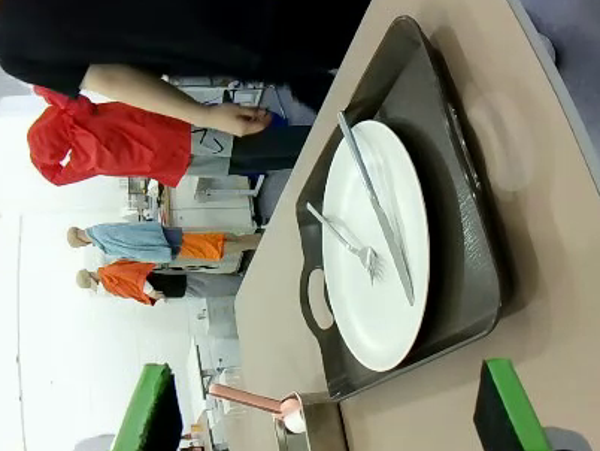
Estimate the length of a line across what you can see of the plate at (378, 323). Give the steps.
Physical size ≈ 25.3 cm
Edges: (376, 121), (376, 371)
Size in pixels = 371 − 121 = 250 px
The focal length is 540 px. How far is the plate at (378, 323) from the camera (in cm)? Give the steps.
Distance from the camera = focal length × physical size / size in pixels = 540 × 25.3 / 250 = 54.6 cm
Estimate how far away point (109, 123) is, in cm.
241.6
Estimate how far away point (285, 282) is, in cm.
94.5
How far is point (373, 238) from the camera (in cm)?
56.8
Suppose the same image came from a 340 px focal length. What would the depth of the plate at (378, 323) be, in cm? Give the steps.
Distance from the camera = focal length × physical size / size in pixels = 340 × 25.3 / 250 = 34.4 cm
